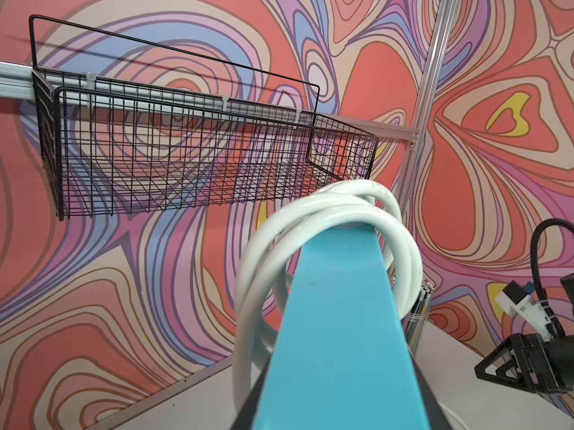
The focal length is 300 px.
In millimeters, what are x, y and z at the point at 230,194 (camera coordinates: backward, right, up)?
(-543, -92, 35)

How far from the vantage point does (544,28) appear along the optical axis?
543 mm

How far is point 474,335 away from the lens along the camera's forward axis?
29.38 inches

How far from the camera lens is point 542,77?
1.827 feet

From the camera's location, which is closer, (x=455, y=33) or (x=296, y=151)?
(x=296, y=151)

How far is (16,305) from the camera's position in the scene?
16.60 inches

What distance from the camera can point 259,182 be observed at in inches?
22.43

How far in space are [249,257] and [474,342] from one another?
87.1cm

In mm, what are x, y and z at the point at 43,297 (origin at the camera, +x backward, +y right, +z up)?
(-436, -296, -93)

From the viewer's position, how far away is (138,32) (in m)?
0.397

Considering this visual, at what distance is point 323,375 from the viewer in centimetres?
6.3

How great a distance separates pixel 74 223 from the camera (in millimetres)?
431

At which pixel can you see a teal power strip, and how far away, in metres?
(337,346), 0.069 metres

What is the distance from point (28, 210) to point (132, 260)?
5.28 inches

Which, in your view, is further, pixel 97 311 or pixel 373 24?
pixel 373 24

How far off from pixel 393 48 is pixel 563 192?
0.483m

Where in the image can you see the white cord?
[322,226]

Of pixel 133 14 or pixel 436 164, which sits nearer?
pixel 133 14

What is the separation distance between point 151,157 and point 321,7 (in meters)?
0.385
